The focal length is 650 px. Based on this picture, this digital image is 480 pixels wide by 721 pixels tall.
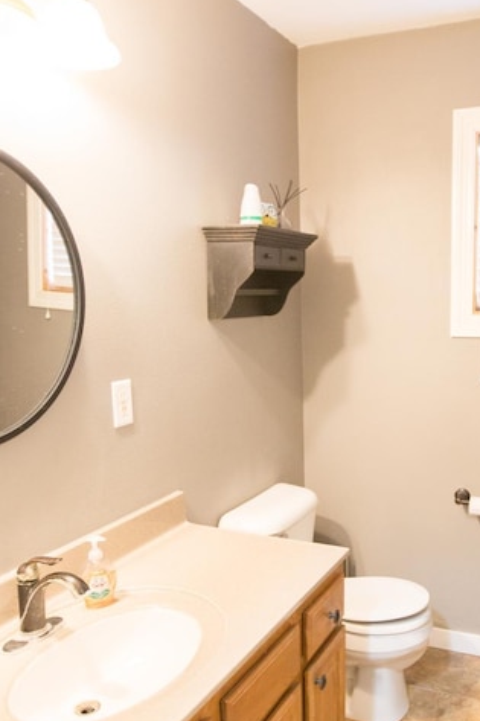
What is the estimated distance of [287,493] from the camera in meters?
2.43

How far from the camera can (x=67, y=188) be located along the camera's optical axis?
5.28ft

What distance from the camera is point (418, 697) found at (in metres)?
2.33

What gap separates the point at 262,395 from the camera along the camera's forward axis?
8.07 ft

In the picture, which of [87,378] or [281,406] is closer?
[87,378]

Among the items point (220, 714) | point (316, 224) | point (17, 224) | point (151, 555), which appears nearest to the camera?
point (220, 714)

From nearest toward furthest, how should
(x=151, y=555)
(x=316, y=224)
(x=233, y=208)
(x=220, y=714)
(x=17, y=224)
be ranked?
(x=220, y=714) < (x=17, y=224) < (x=151, y=555) < (x=233, y=208) < (x=316, y=224)

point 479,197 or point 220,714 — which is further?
point 479,197

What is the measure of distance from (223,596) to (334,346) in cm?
140

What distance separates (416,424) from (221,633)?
1469mm

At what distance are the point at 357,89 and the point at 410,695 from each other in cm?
234

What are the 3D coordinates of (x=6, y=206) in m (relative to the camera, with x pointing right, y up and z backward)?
(-0.47, 0.32, -1.45)

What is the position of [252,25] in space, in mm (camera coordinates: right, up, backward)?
(57, 1154, -2324)

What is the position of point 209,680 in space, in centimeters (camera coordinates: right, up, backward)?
(-5, -59, -119)

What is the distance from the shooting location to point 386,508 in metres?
2.67

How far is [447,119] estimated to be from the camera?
2.40 meters

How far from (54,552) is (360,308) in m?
1.55

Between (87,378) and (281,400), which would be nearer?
(87,378)

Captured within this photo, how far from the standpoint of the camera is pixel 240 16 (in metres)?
2.25

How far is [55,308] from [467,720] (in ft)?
6.36

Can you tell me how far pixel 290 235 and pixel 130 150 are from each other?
0.63 m

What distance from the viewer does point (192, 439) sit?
2054 mm

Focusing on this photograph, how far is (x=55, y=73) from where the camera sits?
1558 millimetres
